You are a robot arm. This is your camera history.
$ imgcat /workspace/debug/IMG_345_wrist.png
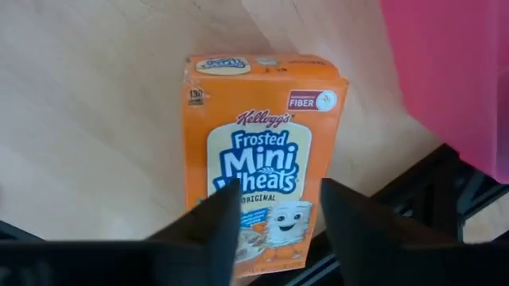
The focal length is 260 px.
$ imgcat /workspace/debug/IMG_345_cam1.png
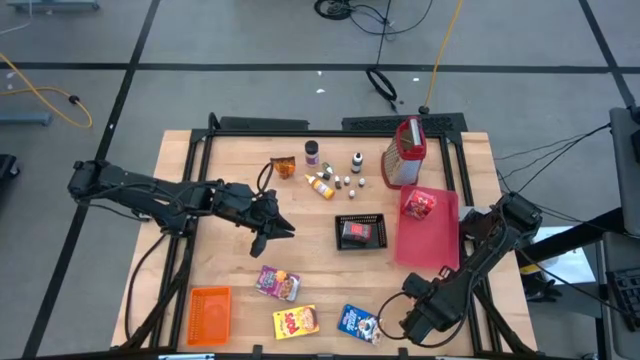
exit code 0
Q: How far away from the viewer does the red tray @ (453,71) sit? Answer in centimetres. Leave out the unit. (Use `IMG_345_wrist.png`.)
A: 9.9
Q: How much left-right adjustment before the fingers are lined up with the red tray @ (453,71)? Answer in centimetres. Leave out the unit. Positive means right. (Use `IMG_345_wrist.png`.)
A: 6.6
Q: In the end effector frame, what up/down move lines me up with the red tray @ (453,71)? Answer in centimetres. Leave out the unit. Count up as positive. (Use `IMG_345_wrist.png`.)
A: 4.7
